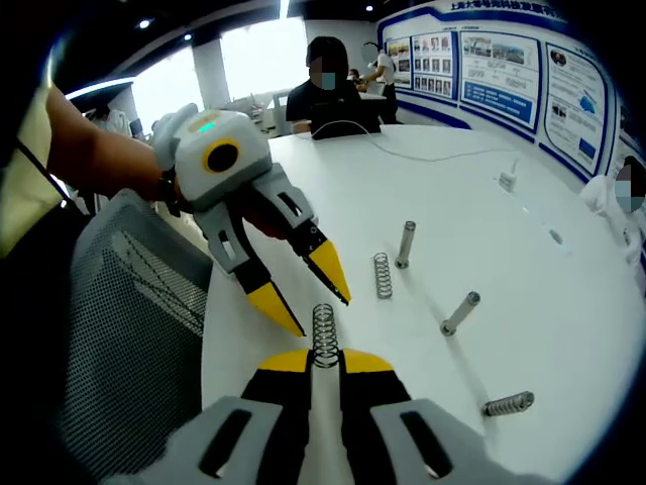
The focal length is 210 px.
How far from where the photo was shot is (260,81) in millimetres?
3147

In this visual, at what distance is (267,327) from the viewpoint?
0.194 meters

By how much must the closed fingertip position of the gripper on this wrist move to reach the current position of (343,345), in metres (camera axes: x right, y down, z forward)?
(0.011, 0.023, 0.050)

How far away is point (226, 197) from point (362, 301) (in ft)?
0.524

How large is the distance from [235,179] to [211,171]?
0.027 meters

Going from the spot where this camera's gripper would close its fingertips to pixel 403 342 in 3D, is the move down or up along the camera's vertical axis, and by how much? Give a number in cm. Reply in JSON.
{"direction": "down", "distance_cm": 2.1}

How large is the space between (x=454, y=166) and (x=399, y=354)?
46.2 centimetres

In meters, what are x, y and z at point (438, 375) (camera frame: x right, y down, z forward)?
(0.097, 0.109, 0.142)

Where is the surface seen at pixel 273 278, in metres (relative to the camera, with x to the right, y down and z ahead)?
(-0.061, 0.033, 0.237)

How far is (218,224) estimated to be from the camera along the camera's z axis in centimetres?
15.3

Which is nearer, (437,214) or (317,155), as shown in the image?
(437,214)

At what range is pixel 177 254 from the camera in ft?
0.728

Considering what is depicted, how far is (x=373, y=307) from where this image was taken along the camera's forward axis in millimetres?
200

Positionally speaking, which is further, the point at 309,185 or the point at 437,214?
the point at 309,185

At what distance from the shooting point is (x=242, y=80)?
302.4 cm

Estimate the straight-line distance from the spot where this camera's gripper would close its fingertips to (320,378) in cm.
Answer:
5.6

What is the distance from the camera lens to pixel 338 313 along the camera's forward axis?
0.199m

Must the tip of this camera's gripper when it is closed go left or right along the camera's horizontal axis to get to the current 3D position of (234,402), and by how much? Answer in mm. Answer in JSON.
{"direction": "left", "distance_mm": 33}

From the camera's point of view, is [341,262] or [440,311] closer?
[440,311]

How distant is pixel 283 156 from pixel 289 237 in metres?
0.440

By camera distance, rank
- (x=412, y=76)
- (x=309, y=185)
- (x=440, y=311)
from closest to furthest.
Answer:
(x=440, y=311)
(x=309, y=185)
(x=412, y=76)

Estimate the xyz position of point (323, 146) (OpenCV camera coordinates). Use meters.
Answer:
(-0.008, -0.291, 0.548)

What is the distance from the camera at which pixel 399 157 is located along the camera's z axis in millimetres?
456

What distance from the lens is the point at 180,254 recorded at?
0.739ft

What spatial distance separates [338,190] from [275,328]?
25.6cm

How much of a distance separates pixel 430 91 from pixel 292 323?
3.682 m

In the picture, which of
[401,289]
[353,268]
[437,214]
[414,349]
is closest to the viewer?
[414,349]
